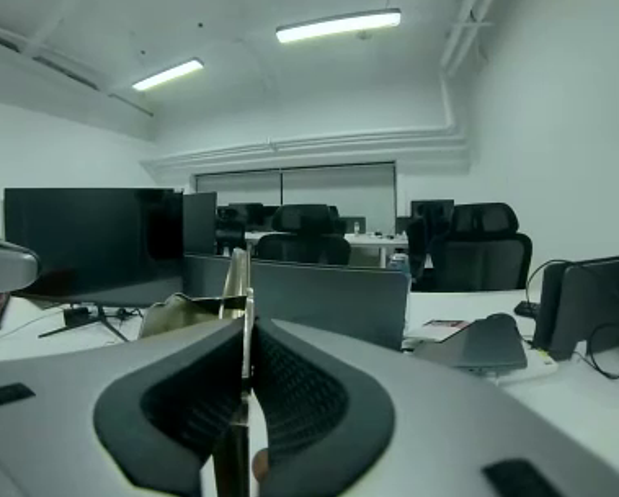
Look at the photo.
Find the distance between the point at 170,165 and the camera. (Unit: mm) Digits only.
3851
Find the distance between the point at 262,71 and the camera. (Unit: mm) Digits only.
2892
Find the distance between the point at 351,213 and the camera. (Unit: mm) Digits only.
3714
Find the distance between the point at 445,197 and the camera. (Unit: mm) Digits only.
3262
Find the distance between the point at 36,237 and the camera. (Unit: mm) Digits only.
467
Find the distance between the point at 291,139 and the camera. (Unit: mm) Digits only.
3078
